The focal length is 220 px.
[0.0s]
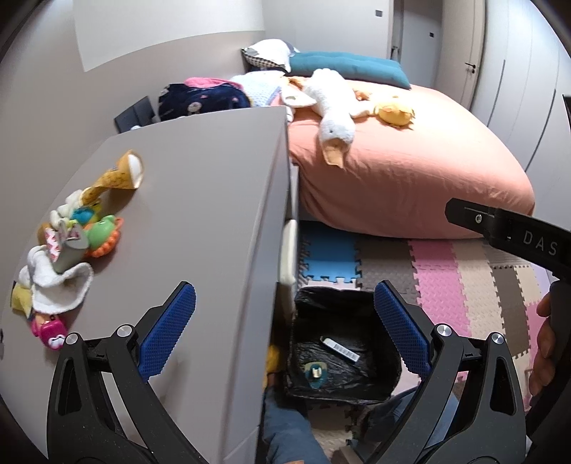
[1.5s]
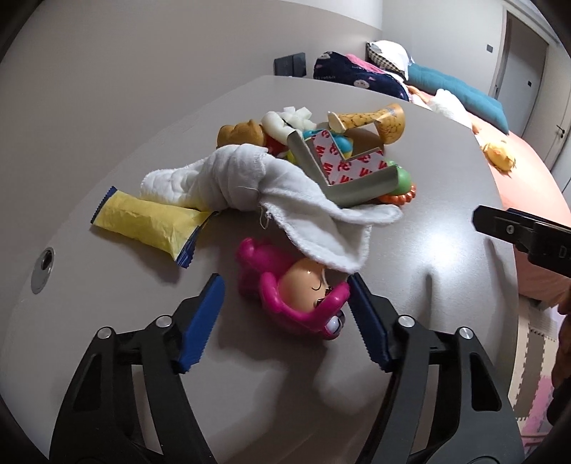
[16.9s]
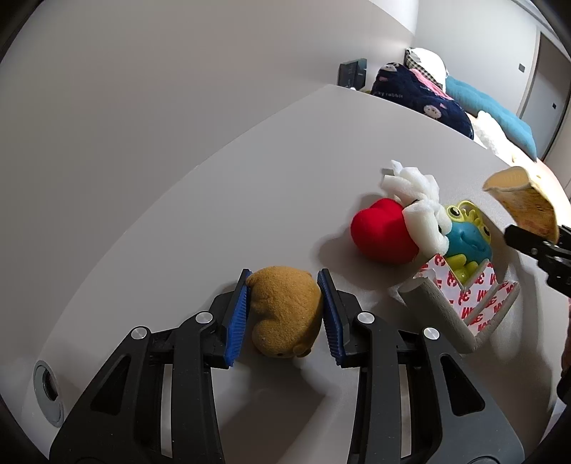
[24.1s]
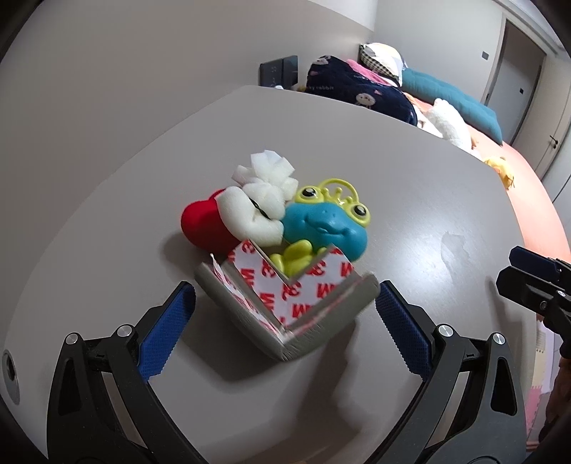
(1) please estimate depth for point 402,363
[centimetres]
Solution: 9.8 centimeters.
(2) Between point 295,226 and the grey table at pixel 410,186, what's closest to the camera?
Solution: Point 295,226.
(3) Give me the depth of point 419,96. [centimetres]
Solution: 126.9 centimeters.
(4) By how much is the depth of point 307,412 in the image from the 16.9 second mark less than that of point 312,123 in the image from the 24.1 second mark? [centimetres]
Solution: 17.1 centimeters.
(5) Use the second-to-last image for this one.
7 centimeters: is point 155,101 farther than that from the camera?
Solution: Yep.
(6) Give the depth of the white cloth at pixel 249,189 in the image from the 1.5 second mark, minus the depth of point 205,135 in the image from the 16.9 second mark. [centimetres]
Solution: -5.8 centimeters.
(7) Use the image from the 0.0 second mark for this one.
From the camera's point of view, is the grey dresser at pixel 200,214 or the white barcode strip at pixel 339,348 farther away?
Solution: The white barcode strip.
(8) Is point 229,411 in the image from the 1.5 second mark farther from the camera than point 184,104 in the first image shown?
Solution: Nope.
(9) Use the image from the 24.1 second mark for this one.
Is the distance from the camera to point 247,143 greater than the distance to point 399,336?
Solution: Yep.
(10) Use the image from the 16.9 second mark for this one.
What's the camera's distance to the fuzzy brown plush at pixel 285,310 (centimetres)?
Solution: 8.9 centimeters.
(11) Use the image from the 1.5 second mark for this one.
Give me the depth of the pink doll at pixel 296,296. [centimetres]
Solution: 9.2 centimeters.
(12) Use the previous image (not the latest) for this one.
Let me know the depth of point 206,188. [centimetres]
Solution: 17.9 centimeters.
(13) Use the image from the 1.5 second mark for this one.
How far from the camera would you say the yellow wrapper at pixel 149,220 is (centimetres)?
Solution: 13.6 centimeters.
